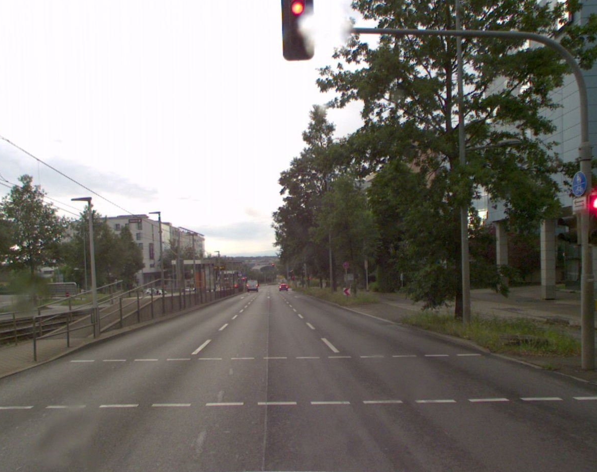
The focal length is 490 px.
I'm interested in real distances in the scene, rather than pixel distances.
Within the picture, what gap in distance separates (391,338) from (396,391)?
727 cm

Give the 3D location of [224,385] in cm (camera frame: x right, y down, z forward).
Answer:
(-116, 228, 731)

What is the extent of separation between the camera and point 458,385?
24.2 feet

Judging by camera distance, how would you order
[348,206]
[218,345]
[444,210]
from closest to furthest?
[218,345], [444,210], [348,206]

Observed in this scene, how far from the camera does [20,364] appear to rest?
376 inches

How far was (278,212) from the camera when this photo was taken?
1791 inches

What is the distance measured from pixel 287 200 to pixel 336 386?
38.7m

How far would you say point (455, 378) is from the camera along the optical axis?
798 cm

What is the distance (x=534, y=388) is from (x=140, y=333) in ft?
41.0

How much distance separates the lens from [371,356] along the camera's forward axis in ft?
34.5

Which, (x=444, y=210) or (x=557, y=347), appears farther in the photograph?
(x=444, y=210)

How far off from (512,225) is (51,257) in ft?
152

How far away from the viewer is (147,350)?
1156 centimetres

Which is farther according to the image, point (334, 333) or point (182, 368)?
point (334, 333)

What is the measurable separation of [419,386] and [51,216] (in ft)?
184

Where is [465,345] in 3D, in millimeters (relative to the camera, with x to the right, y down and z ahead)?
(4025, 2658, 12134)

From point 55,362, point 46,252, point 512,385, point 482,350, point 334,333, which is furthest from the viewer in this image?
point 46,252

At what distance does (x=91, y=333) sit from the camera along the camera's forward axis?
14710 millimetres

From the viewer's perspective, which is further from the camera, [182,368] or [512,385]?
[182,368]

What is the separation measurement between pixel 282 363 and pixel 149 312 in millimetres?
13334

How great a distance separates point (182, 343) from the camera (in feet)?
42.3

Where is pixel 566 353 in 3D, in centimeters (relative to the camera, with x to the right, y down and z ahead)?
(588, 260, 1117)

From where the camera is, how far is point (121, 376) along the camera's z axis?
826 centimetres
